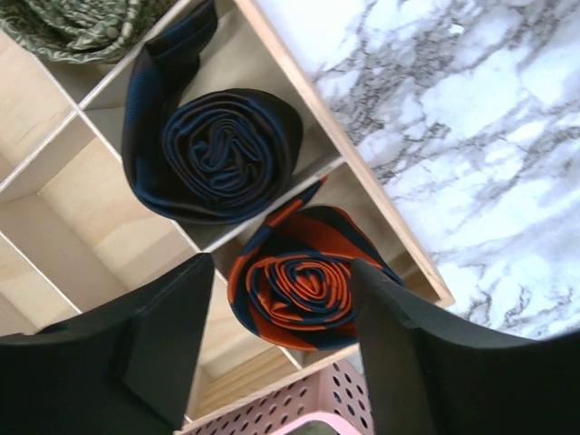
nearer the camera, the surface at (x=412, y=155) or the surface at (x=104, y=50)	surface at (x=104, y=50)
farther of the surface at (x=103, y=191) and the surface at (x=387, y=209)	surface at (x=103, y=191)
the surface at (x=227, y=57) observed depth (inches)	8.8
3D distance between the surface at (x=340, y=381) and the surface at (x=104, y=50) (inches)	10.2
estimated depth of the surface at (x=340, y=381) (inches)	10.5
